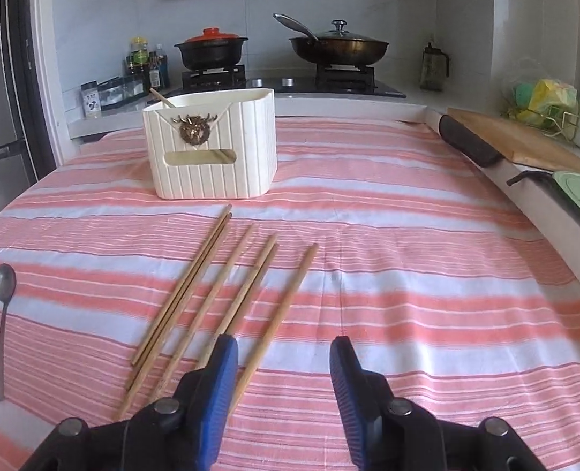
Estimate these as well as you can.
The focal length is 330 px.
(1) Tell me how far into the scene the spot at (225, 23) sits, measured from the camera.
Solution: 114.0cm
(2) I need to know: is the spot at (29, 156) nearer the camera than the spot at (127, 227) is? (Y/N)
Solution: N
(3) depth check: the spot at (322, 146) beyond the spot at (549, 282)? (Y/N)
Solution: Y
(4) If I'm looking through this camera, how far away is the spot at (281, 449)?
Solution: 15.5cm
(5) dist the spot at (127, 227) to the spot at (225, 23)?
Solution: 117.0cm
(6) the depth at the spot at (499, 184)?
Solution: 42.3cm
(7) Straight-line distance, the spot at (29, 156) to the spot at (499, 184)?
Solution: 122.1cm
